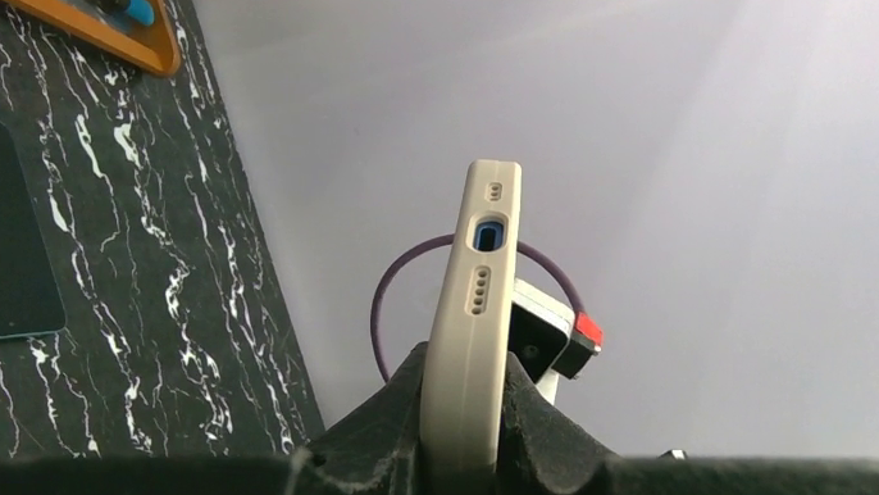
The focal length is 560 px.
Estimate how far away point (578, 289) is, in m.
0.761
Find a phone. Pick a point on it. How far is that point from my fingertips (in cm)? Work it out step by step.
Where the fingertips would meet: pixel (464, 360), depth ≈ 14.9 cm
Phone: pixel (469, 332), depth ≈ 9.1 cm
Ahead = object depth - fingertip depth = 9.1 - 14.9 = -5.8 cm
Right of the fingertips ≈ 0.2 cm
Down from the fingertips ≈ -1.1 cm
Distance = √(ahead² + right² + down²) = √((-5.8)² + 0.2² + (-1.1)²) = 5.9 cm
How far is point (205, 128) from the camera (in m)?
0.659
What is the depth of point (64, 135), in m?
0.425
